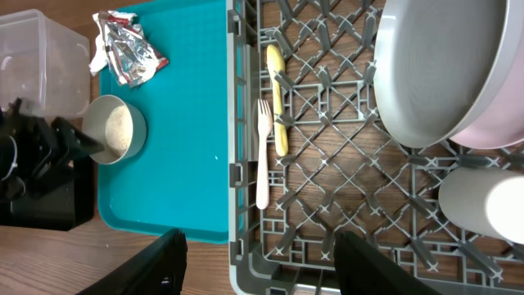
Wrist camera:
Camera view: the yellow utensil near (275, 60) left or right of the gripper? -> right
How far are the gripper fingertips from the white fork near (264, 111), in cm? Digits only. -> 29.7
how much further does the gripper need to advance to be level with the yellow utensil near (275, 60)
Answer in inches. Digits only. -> 12.3
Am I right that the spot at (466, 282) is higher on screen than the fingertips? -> no
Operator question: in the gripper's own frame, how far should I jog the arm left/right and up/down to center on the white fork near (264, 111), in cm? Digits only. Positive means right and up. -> [0.5, -4.1]
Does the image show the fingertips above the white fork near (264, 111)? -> no
